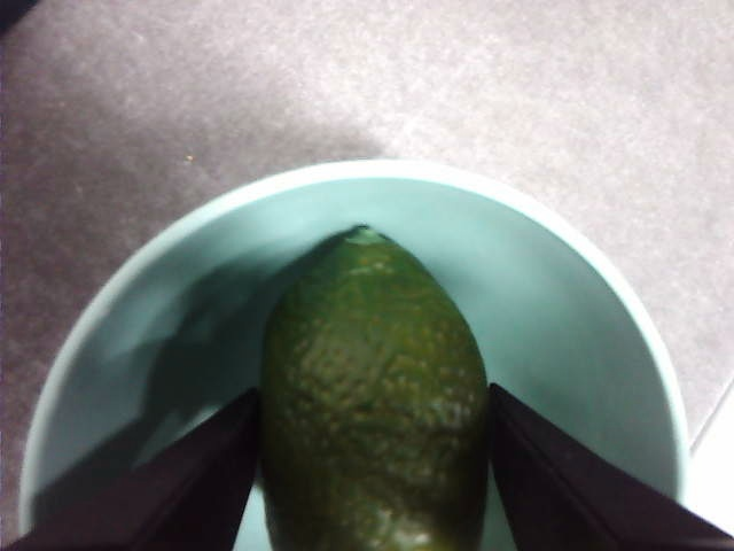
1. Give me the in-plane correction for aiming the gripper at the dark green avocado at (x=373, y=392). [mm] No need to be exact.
Left 1 millimetre; up 21 millimetres.
